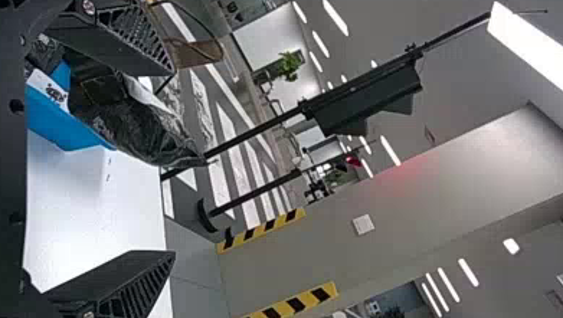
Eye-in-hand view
the depth at point (x=513, y=200), in m? Reply in plain English. -> The camera is separated from point (x=513, y=200) by 2.01 m.
Please report the distance between the lens and point (x=523, y=87). (in m) Reply in plain English. -> The camera is separated from point (x=523, y=87) by 2.36 m.
what is distance of point (x=32, y=189) to the camera
(in m) Reply in plain English. -> Looking through the camera, point (x=32, y=189) is about 0.38 m away.
What's the range from the camera to point (x=480, y=91), in m? Reply in plain English. -> The distance from the camera to point (x=480, y=91) is 2.94 m.
Is point (x=350, y=192) or point (x=202, y=102) the nearer one? Reply in plain English. -> Measured from the camera, the closer of point (x=350, y=192) and point (x=202, y=102) is point (x=350, y=192).
how far between point (x=513, y=200) and point (x=523, y=87)
(in m) Reply in plain English. -> distance from point (x=513, y=200) to point (x=523, y=87) is roughly 0.96 m
Can you tell how far point (x=405, y=108) is from the camera, in m? Reply in plain English. -> In camera coordinates, point (x=405, y=108) has a depth of 2.15 m.
Measure the straight-line distance from point (x=405, y=108) to point (x=480, y=91). (in m) Reply in plain English. -> Measured point to point, point (x=405, y=108) and point (x=480, y=91) are 1.35 m apart.
